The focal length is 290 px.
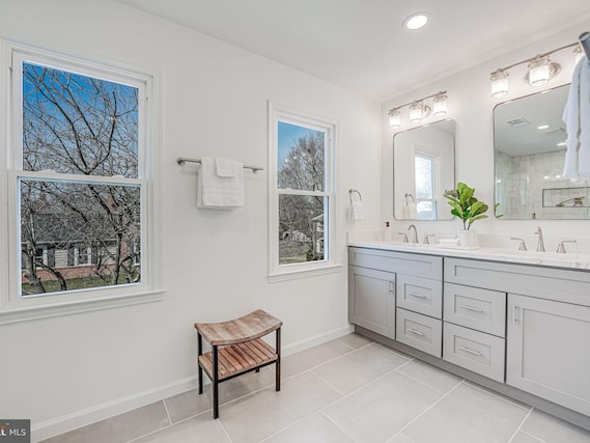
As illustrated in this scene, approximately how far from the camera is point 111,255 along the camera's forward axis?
1.78 m

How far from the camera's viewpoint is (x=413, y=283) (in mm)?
2325

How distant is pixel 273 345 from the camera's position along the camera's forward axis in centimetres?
236

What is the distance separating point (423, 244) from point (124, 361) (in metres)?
2.59

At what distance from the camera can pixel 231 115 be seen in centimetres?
215

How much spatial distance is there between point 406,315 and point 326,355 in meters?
0.76

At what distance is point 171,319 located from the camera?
1.90 metres

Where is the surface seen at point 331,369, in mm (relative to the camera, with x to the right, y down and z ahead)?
(279, 1148, 2214)

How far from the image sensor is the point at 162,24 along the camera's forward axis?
1.86 meters

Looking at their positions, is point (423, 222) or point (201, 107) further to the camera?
point (423, 222)

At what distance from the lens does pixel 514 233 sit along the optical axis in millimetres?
2274

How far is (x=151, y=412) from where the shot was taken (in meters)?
1.73

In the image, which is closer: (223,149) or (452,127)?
(223,149)

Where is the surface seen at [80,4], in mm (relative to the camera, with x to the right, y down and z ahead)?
(-1220, -1231, 1599)

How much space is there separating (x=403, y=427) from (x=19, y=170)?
250 cm

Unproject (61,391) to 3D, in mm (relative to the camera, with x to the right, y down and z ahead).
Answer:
(-1296, 944, 1562)

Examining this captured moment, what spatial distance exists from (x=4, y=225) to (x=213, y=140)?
124cm

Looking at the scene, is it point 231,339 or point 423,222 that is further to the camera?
point 423,222

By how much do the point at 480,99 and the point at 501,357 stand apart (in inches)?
79.3

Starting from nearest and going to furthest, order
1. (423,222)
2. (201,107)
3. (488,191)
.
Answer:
(201,107) → (488,191) → (423,222)

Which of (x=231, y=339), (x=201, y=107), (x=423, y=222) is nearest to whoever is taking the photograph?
(x=231, y=339)

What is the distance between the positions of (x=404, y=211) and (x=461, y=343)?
138 cm

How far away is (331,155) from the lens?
281 centimetres
